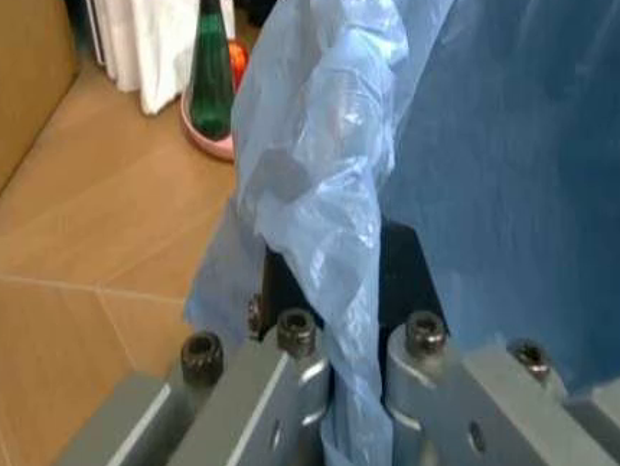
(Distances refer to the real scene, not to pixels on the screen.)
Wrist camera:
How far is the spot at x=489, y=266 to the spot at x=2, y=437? Around 507 mm.
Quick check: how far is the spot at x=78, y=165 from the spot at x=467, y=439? Around 749 mm.
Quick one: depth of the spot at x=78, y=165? Around 709 mm.
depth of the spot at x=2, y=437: Around 480 mm.
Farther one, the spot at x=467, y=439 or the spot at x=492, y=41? The spot at x=492, y=41.
